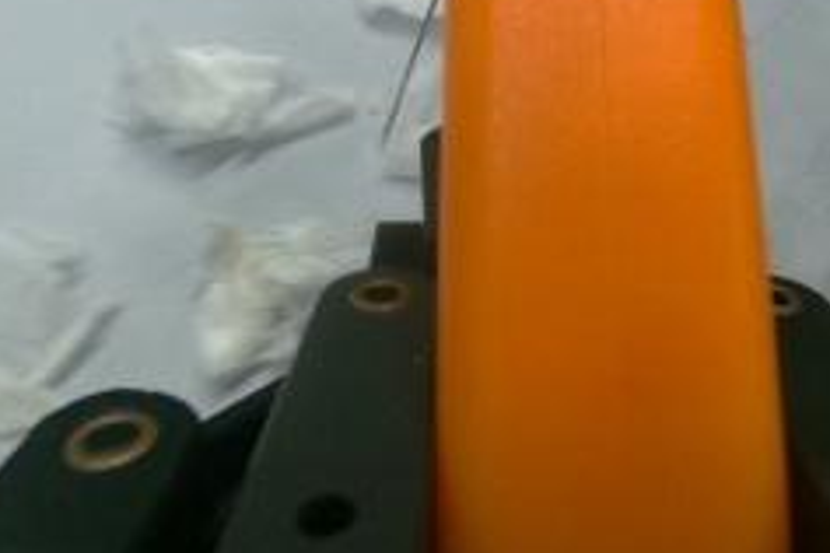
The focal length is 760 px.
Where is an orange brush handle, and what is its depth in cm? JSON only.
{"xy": [611, 498], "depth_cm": 5.8}
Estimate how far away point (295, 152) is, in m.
0.228
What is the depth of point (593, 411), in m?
0.060
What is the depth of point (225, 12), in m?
0.262
